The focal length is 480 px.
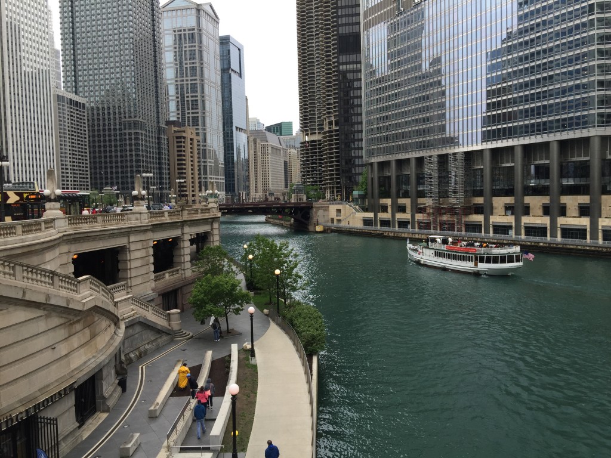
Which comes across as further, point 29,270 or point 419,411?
point 419,411

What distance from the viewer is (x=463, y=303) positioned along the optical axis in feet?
169

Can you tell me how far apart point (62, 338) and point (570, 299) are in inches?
1952

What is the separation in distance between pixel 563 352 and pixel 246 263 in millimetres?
31525

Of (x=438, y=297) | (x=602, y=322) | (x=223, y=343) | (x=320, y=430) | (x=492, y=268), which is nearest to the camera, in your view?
(x=320, y=430)

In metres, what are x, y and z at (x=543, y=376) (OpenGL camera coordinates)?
(15.35, -9.51, -30.77)

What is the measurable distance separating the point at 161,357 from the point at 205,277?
8.04 m

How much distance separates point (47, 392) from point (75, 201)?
30382 mm

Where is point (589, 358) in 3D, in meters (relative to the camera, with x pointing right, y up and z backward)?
(19.97, -9.12, -33.56)

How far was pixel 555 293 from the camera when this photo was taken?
53.7 m

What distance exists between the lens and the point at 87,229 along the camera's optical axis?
2856cm

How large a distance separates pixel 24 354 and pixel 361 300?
39866mm

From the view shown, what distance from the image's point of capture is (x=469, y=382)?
3012 centimetres

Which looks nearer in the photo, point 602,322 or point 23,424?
point 23,424

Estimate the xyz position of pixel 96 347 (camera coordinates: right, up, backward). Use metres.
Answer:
(-9.60, -5.46, -21.92)

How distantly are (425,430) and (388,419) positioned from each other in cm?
208

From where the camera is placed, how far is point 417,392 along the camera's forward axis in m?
28.6

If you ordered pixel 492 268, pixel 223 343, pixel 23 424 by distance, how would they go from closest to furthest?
pixel 23 424 → pixel 223 343 → pixel 492 268

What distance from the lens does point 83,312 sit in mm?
19672

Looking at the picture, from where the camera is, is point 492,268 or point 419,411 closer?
point 419,411

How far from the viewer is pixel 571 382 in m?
29.7

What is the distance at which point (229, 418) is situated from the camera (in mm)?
20562

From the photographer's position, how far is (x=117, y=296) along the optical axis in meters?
30.9
